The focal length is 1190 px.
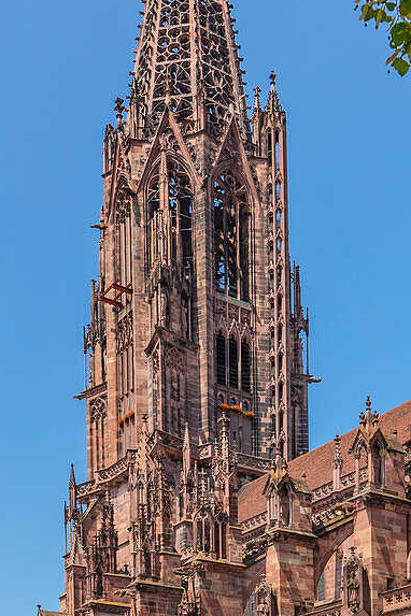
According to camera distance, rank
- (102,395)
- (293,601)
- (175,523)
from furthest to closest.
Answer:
1. (102,395)
2. (175,523)
3. (293,601)

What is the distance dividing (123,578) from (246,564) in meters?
13.2

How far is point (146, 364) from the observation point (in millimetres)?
65709

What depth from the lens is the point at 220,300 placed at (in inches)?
2642

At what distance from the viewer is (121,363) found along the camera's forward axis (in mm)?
68627

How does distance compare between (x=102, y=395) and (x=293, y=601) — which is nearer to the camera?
(x=293, y=601)

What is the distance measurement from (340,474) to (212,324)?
18608 millimetres

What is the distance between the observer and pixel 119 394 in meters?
67.8

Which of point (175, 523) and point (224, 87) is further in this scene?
point (224, 87)

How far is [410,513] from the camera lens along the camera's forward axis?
38.9 metres

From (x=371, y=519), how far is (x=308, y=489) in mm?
10629

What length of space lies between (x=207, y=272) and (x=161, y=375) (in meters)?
7.08

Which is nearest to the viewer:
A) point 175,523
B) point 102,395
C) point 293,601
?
point 293,601

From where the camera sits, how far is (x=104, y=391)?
230ft

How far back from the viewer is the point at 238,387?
66301 millimetres

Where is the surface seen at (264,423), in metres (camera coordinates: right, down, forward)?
(3.24, 6.37, 65.85)

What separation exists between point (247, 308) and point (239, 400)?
18.5ft

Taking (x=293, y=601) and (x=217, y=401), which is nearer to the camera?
(x=293, y=601)

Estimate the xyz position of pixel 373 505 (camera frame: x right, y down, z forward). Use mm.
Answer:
(5461, 6432, 38398)

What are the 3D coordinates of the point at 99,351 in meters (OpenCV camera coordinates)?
(-6.36, 2.60, 72.31)

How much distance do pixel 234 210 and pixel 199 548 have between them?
24.9 metres

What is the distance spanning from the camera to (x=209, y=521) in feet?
169

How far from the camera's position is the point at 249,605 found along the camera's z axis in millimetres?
49130
